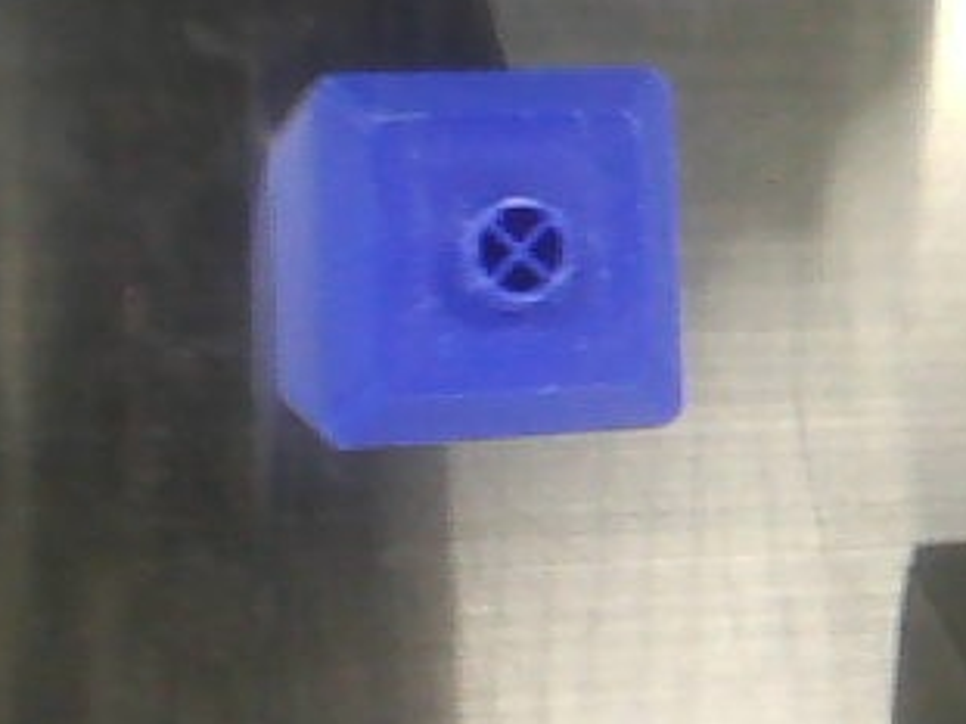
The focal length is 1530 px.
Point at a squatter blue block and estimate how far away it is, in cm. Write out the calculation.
Location: (470, 225)
Edges: (467, 75), (477, 435)
Apparent span = √((477 − 467)² + (435 − 75)²) = 360 px
Physical span ≈ 4.3 cm
Depth = focal length × physical span ÷ apparent span = 1530 × 4.3 ÷ 360 = 18.3 cm
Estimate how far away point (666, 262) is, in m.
0.187
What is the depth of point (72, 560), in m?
0.238
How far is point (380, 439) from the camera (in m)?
0.180
